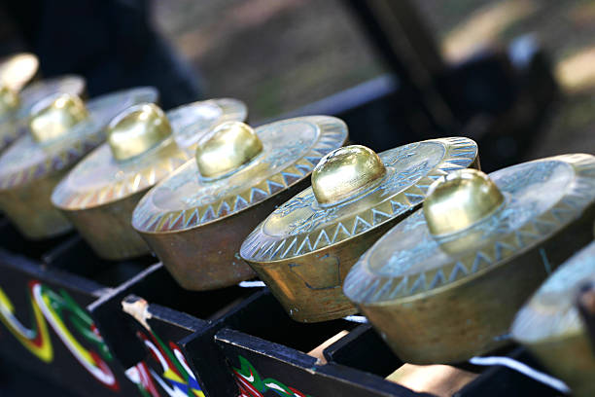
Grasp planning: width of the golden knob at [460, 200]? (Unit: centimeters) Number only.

6

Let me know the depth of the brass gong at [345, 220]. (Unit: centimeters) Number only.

101

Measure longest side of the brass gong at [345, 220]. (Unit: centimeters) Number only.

20

